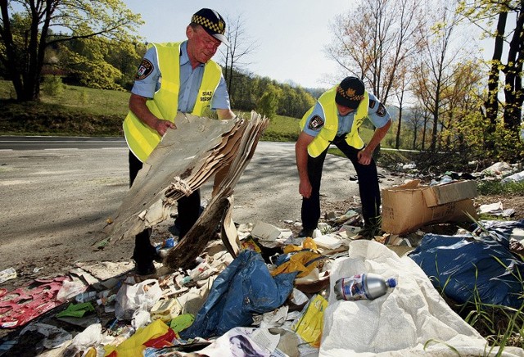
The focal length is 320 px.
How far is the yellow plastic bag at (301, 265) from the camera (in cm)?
231.4
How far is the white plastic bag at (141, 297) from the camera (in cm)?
219.5
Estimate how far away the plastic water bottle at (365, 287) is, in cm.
164.0
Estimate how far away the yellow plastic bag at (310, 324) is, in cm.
177.6
